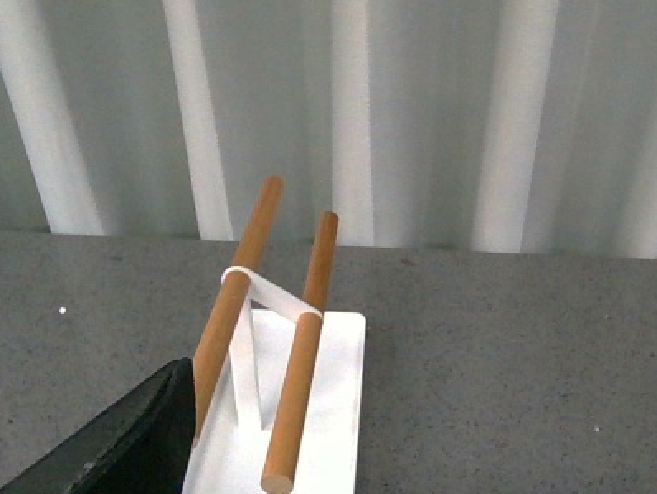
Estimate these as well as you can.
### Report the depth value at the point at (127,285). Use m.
0.622 meters

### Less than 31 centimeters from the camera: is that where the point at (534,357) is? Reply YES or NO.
NO

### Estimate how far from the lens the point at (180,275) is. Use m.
0.632 meters

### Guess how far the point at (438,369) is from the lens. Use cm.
51.6 centimeters

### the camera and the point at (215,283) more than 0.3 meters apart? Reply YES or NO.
YES

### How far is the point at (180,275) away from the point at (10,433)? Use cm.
20.4 centimeters

